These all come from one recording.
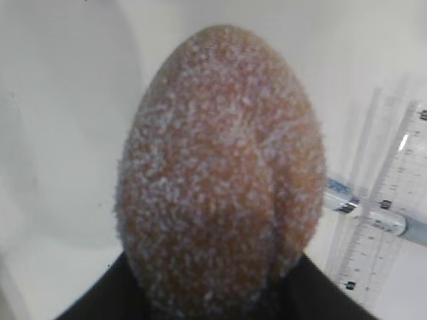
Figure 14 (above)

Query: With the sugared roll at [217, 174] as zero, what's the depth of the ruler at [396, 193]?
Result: Approx. 15.0 cm.
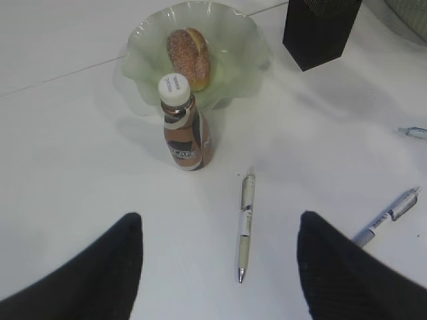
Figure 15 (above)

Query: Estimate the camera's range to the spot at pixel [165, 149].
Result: Approx. 48.3 cm.
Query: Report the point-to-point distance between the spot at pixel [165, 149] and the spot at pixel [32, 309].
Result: Approx. 42.2 cm.
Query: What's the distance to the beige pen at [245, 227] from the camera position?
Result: Approx. 41.5 cm.
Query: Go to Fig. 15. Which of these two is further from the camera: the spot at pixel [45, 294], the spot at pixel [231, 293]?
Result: The spot at pixel [231, 293].
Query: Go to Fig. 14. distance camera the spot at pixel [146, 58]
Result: Approx. 19.5 cm.
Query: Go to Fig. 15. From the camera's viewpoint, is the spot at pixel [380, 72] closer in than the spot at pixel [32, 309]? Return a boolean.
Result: False
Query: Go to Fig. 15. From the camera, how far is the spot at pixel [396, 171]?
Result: Approx. 44.4 cm.
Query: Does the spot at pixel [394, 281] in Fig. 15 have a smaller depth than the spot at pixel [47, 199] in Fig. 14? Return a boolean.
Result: True
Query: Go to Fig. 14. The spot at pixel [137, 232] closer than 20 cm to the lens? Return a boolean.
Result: True
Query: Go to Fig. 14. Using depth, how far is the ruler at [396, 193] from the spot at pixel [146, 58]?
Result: Approx. 14.8 cm.
